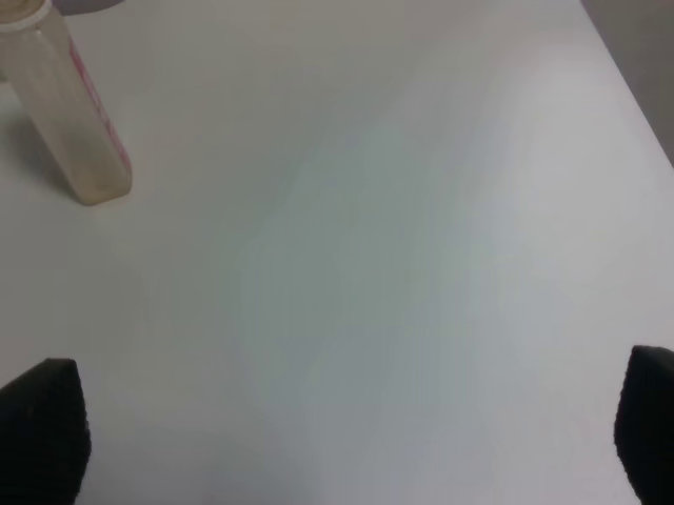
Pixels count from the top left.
[request] Give me the range from the camera to the bottle at (x=72, y=116).
[reply] about 37.6cm
[request] Along the viewing direction, how far away is the spot at (x=332, y=430)?
[reply] about 33.6cm
[request] Need depth of the spot at (x=61, y=245) from the camera.
[reply] about 41.9cm
[request] how far between the spot at (x=313, y=276) and the spot at (x=52, y=380)
[reply] about 29.4cm
[request] The spot at (x=313, y=276) vs the spot at (x=52, y=380), which is nearer the lens?
[reply] the spot at (x=52, y=380)
[request] Please report the distance between the lens and the spot at (x=273, y=183).
[reply] about 44.8cm
[request] How far into the scene is the spot at (x=60, y=482), counting from the camera?
[reply] about 10.9cm
[request] Depth to the spot at (x=105, y=167), please.
[reply] about 41.3cm
